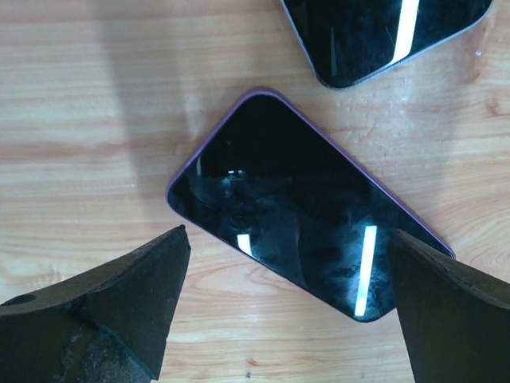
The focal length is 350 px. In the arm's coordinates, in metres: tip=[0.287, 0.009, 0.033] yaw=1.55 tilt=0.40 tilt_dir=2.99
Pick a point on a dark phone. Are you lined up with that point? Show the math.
Dark phone: at (268, 187)
Going straight down, the gripper lands at: (285, 212)
Error right in the picture ~ -0.008 m
Error up in the picture ~ 0.014 m
Picture right, in the arm's axes = (cos(yaw), sin(yaw)) = (cos(1.55), sin(1.55)) = (0.021, 1.000)
Picture up, in the arm's axes = (-sin(yaw), cos(yaw)) = (-1.000, 0.021)
Move = error right * picture right + error up * picture up = -0.008 * (0.021, 1.000) + 0.014 * (-1.000, 0.021) = (-0.014, -0.008) m
Target = tip + move = (0.287, 0.009) + (-0.014, -0.008) = (0.273, 0.001) m
Length of the move = sqrt((-0.014)**2 + (-0.008)**2) = 0.016 m
Lined up (within 0.02 m)? 0.016 < 0.02, so yes
